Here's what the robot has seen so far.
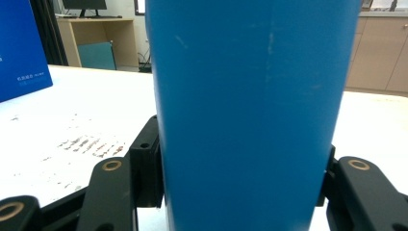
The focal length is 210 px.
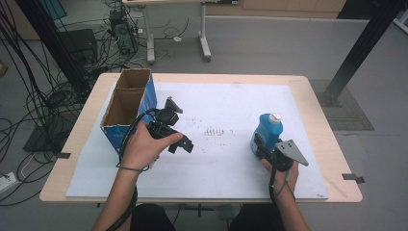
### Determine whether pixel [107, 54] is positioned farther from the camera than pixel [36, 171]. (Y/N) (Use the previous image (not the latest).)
Y

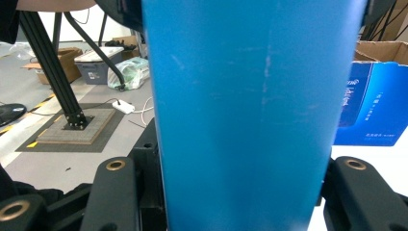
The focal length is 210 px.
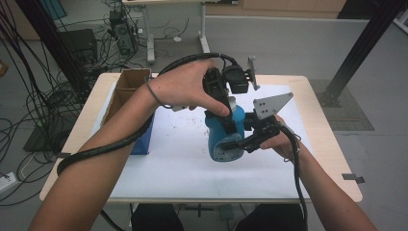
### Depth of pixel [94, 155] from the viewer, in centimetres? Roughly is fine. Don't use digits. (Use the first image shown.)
Twenty-one centimetres

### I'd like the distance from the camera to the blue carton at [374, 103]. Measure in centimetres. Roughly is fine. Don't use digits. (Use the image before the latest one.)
Thirty-three centimetres

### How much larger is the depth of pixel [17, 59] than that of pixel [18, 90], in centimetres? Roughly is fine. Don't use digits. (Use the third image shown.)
Ninety-two centimetres

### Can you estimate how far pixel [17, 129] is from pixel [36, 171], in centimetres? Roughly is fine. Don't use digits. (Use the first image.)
Eleven centimetres

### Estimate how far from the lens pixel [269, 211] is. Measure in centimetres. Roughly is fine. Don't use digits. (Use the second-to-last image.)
Seven centimetres

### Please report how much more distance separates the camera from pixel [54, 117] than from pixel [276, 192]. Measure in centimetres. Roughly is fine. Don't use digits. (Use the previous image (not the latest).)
One hundred seventy-two centimetres

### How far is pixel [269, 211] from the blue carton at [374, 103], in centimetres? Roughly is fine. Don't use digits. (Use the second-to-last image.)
Thirty-seven centimetres

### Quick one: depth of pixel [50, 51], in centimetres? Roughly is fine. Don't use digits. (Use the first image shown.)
One hundred nineteen centimetres

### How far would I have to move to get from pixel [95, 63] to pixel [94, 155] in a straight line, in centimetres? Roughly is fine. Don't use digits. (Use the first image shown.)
Two hundred seventy-six centimetres

